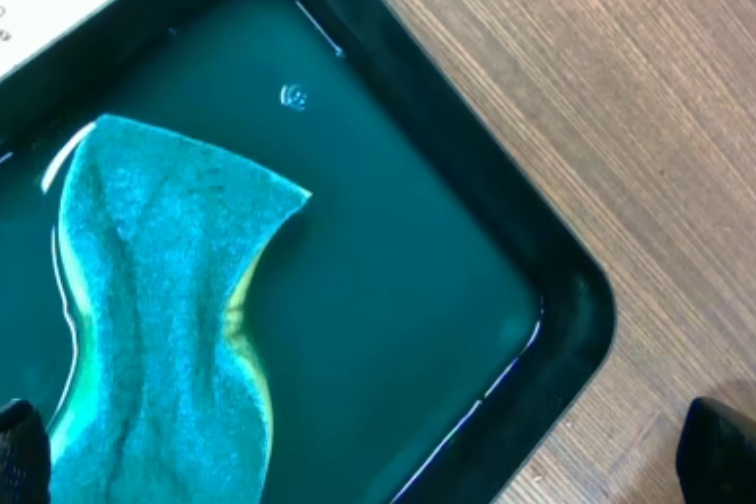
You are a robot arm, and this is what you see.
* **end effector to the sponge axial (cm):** 9.2
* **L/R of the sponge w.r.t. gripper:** left
